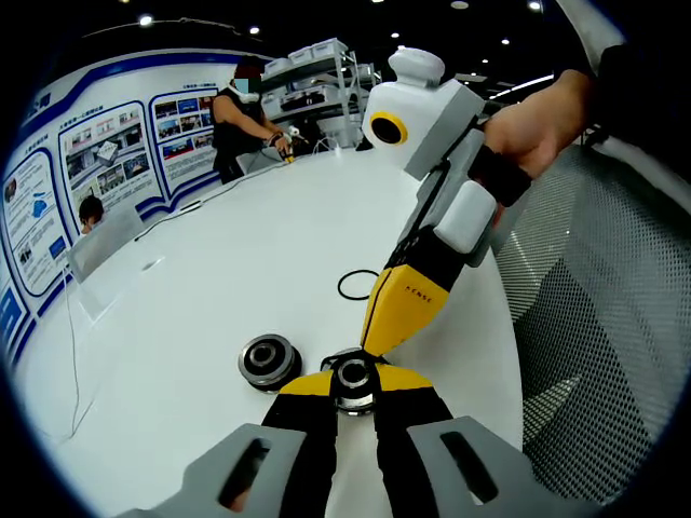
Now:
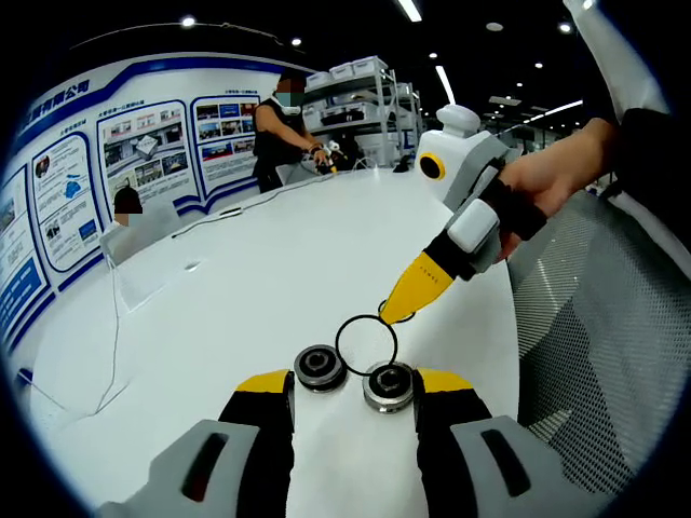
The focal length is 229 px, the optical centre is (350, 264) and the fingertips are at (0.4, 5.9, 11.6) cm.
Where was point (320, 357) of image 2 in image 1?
[267, 350]
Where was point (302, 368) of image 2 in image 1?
[247, 365]
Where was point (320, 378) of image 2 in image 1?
[267, 376]
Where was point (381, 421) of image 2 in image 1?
[351, 424]
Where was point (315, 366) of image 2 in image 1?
[261, 361]
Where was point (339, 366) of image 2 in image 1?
[289, 361]
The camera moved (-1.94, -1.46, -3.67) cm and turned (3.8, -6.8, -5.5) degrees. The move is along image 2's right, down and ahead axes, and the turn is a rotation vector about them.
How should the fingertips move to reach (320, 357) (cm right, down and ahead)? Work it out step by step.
Match in image 1: (267, 350)
Lens distortion: too large to triangulate
Depth by eye ≈ 17.9 cm
Right of the camera ≈ -2.4 cm
Down from the camera ≈ 7.8 cm
Offset = (right, down, depth) - fingertips = (-2.4, 7.8, 17.9) - (0.4, 5.9, 11.6) = (-2.8, 1.9, 6.3) cm
Between the fingers? no
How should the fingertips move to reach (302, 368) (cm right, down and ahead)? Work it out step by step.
Match in image 1: (247, 365)
Lens distortion: too large to triangulate
Depth by eye ≈ 17.1 cm
Right of the camera ≈ -3.9 cm
Down from the camera ≈ 8.6 cm
Offset = (right, down, depth) - fingertips = (-3.9, 8.6, 17.1) - (0.4, 5.9, 11.6) = (-4.3, 2.7, 5.5) cm
Between the fingers? no
